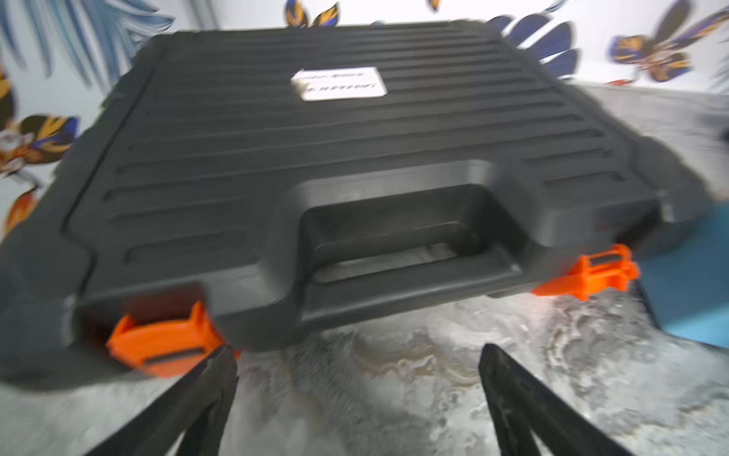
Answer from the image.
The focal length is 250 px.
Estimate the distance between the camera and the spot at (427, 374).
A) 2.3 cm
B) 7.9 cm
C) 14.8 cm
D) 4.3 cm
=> C
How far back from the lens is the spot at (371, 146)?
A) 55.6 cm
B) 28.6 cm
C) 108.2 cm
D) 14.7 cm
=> D
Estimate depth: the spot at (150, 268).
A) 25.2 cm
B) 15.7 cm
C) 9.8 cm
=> C
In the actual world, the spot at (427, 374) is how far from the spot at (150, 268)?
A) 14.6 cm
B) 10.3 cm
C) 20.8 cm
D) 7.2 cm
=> A
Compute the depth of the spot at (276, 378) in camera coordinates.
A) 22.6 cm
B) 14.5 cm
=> B
